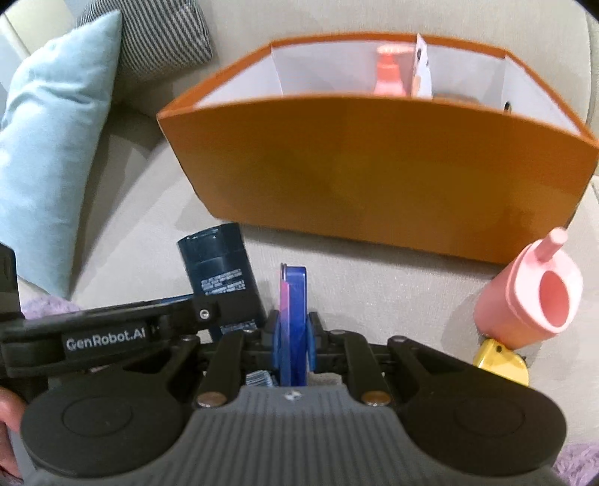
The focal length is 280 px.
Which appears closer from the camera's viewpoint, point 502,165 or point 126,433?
point 126,433

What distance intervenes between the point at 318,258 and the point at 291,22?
293mm

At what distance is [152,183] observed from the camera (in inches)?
14.53

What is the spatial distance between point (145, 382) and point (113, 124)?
548 mm

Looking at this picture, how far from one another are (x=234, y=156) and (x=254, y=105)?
0.160 feet

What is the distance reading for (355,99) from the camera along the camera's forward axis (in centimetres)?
12.1

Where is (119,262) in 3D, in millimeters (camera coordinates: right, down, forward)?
(-237, 11, 310)

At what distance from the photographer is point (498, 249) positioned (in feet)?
0.544

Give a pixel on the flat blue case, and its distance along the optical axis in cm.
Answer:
(293, 298), 12.2 cm

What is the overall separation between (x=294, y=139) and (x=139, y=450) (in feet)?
0.530

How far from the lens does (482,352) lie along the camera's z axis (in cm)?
15.2

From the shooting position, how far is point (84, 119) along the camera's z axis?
0.912 ft

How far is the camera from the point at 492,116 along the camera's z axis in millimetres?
97

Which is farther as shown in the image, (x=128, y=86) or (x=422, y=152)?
(x=128, y=86)

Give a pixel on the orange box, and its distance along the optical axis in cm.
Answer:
[374,163], 15.1 cm

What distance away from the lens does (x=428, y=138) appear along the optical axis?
12.3cm

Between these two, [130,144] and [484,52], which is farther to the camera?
[130,144]

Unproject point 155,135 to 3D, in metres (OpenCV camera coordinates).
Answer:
(-0.283, -0.231, 0.457)

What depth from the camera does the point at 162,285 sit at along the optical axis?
0.270m
